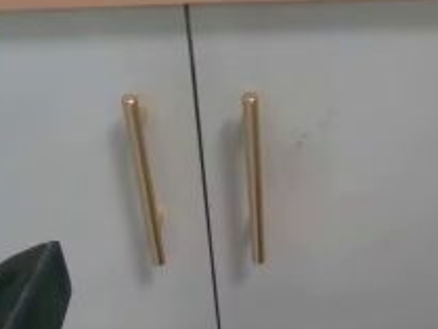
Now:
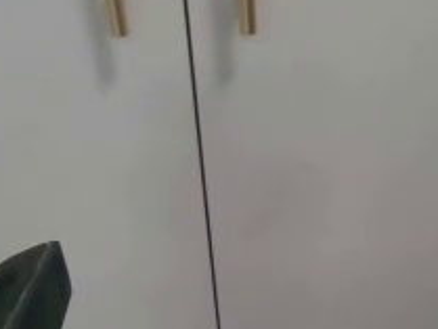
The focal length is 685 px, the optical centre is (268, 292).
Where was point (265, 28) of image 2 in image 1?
[271, 245]
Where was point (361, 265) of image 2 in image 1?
out of view
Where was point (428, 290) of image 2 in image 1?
out of view
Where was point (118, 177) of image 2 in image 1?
out of view
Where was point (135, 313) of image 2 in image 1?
out of view
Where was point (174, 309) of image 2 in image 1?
out of view
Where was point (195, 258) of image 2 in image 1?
out of view
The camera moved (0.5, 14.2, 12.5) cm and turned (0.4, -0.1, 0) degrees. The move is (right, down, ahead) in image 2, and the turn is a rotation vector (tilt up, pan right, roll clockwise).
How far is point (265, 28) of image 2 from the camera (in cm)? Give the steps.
In image 1: (271, 245)
Lens distortion: small
Without the rotation = (271, 245) rotated by (-0.4, 0.1, 0) degrees = (272, 250)
Disparity in y = 250 - 28 = 222 px
Pixels from centre = 250 - 292 = -42 px
Depth = (focal length * move down - pixels from centre * move ahead) / disparity = (685 * 14.2 - (-42) * 12.5) / 222 = (9727 - (-525)) / 222 = 10252 / 222 = 46.2 cm
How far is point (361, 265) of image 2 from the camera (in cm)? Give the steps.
In image 1: out of view, so can't triangulate
Depth ≈ 61.1 cm
